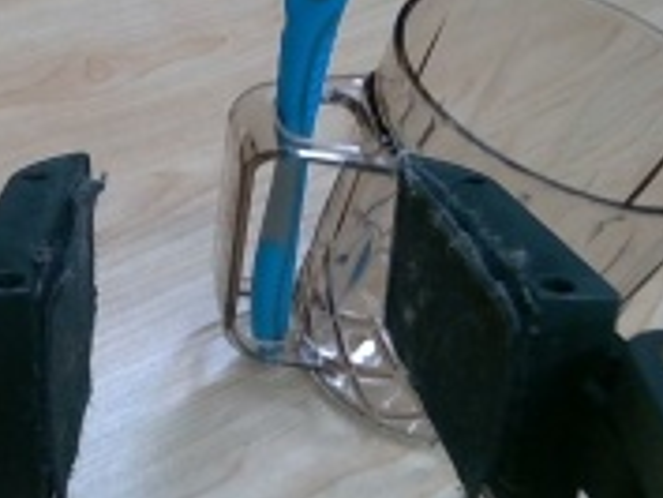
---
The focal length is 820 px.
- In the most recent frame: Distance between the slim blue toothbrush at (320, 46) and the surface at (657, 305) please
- 19 cm.
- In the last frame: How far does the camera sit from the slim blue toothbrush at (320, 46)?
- 16 cm.
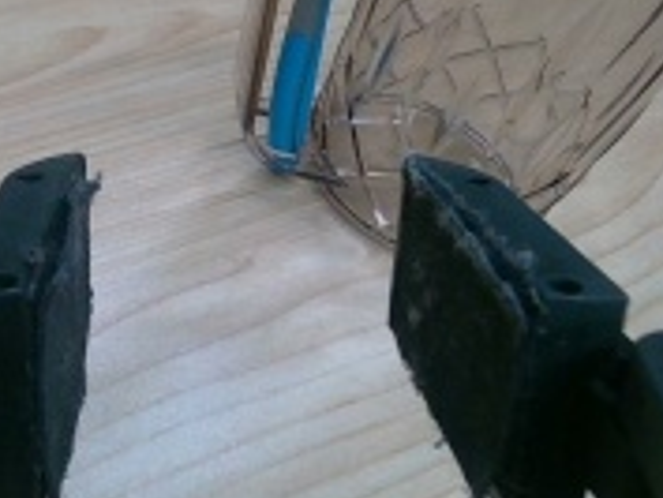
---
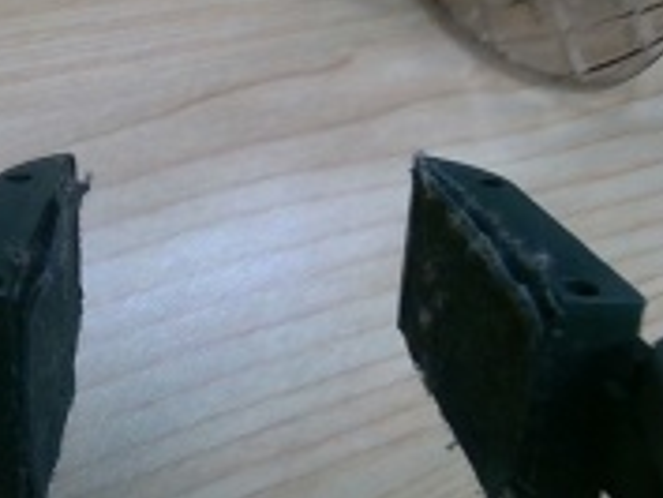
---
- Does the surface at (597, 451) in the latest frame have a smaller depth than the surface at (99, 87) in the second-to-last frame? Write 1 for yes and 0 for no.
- 1
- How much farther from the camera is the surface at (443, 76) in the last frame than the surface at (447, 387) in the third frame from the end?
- 11 cm.
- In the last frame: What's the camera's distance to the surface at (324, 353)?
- 15 cm.
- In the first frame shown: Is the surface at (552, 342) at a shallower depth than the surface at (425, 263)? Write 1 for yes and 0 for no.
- 1
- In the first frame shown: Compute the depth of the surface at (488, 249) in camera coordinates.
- 9 cm.
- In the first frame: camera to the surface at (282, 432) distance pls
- 22 cm.
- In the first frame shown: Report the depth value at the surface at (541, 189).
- 16 cm.
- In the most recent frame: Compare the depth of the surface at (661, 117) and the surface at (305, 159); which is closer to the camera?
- The surface at (305, 159).
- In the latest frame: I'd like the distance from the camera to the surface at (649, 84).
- 23 cm.
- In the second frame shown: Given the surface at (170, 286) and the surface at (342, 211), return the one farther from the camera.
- The surface at (342, 211).
